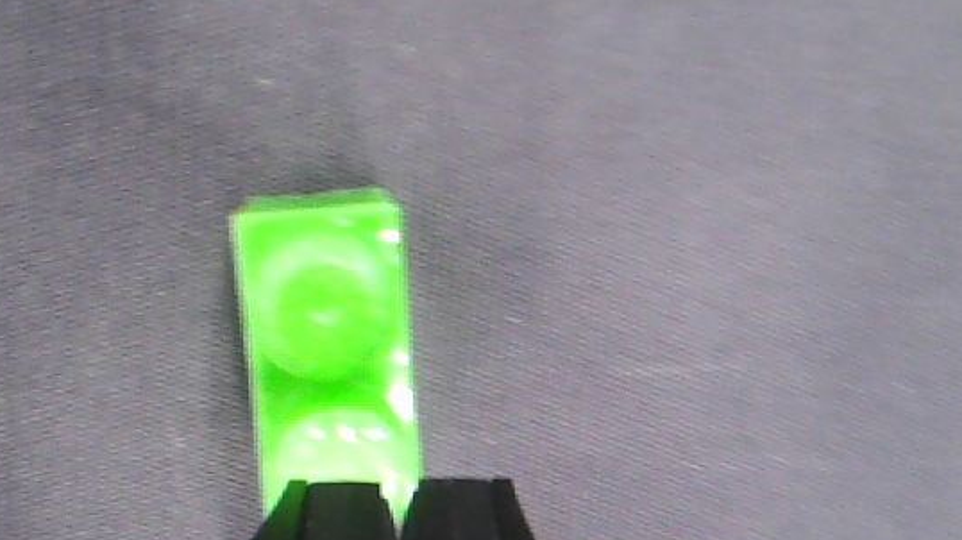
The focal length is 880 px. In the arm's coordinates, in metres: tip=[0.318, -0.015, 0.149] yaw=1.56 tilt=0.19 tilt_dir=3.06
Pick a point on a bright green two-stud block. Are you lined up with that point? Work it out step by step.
Bright green two-stud block: at (324, 329)
Going straight down, the gripper lands at: (368, 350)
Error right in the picture ~ -0.009 m
Error up in the picture ~ 0.014 m
Picture right, in the arm's axes = (cos(yaw), sin(yaw)) = (cos(1.56), sin(1.56)) = (0.011, 1.000)
Picture up, in the arm's axes = (-sin(yaw), cos(yaw)) = (-1.000, 0.011)
Move = error right * picture right + error up * picture up = -0.009 * (0.011, 1.000) + 0.014 * (-1.000, 0.011) = (-0.014, -0.009) m
New position = tip + move = (0.318, -0.015) + (-0.014, -0.009) = (0.304, -0.024) m
Distance to move = sqrt((-0.014)**2 + (-0.009)**2) = 0.017 m
Lined up (within 0.02 m)? 0.017 < 0.02, so yes
